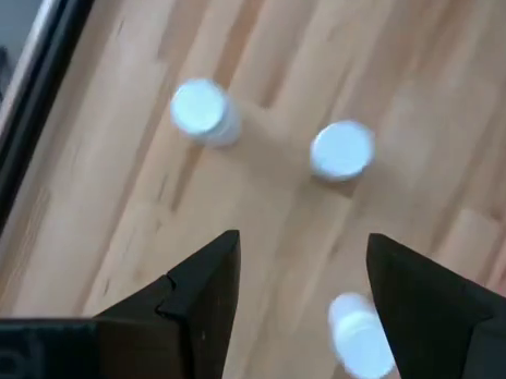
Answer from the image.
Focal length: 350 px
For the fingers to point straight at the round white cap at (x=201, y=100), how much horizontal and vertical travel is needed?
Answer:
0.063 meters to the left / 0.031 meters up
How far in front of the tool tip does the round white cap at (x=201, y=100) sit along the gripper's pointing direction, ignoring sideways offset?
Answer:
0.149 meters
